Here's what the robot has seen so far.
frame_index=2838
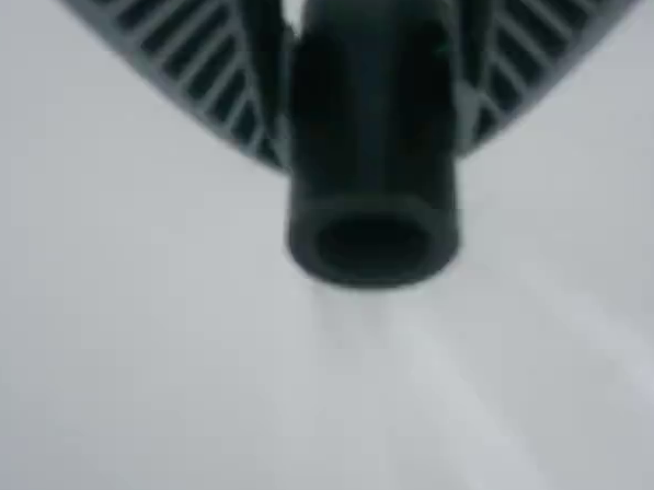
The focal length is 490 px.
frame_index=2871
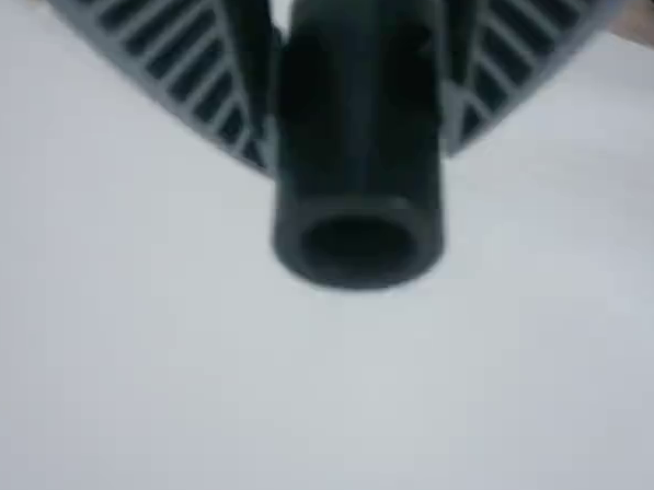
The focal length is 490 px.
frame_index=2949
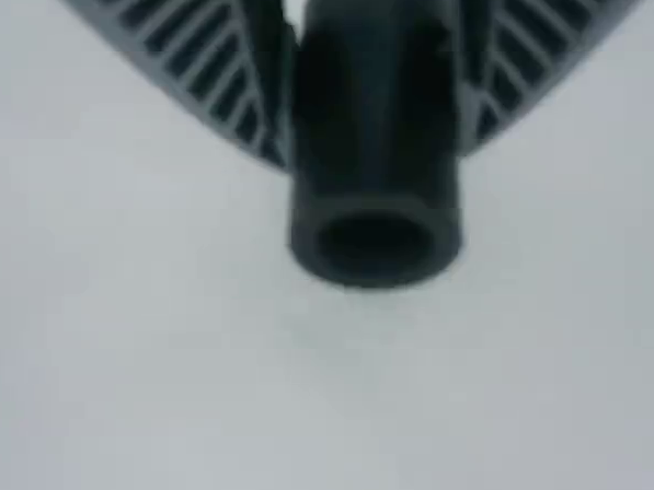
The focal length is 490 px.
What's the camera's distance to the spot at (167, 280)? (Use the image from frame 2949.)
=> 6.9 inches
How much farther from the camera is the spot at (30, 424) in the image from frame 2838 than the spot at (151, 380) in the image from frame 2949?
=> 1.5 inches
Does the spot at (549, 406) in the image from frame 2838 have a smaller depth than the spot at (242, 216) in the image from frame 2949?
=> No
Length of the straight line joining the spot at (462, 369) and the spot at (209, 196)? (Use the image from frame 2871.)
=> 5.6 inches
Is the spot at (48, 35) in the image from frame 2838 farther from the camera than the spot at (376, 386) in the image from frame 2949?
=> No
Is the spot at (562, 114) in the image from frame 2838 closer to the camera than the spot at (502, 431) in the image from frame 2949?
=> Yes
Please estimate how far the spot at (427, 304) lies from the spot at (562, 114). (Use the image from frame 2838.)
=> 2.9 inches
